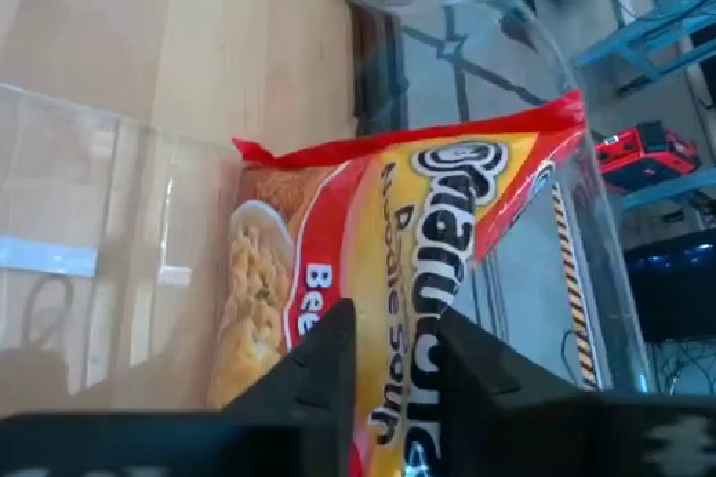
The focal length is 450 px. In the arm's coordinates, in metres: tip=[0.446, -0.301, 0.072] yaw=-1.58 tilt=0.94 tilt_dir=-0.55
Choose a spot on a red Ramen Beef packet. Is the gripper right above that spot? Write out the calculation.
Red Ramen Beef packet: pixel (414, 262)
Where the gripper would land: (375, 325)
Offset right in the picture ≈ -0.005 m (measured in the arm's xy plane; from this camera angle, the point appears right of the landing spot)
Offset up in the picture ≈ 0.009 m
Picture right, in the arm's axes = (cos(yaw), sin(yaw)) = (cos(-1.58), sin(-1.58)) = (-0.009, -1.000)
Picture up, in the arm's axes = (-sin(yaw), cos(yaw)) = (1.000, -0.009)
Move = offset right × picture right + offset up × picture up = -0.005 × (-0.009, -1.000) + 0.009 × (1.000, -0.009) = (0.009, 0.005) m
New position = tip + move = (0.446, -0.301) + (0.009, 0.005) = (0.455, -0.296) m
Length of the move = √(0.009² + 0.005²) = 0.010 m
Lined up (within 0.02 m)? 0.010 < 0.02, so yes
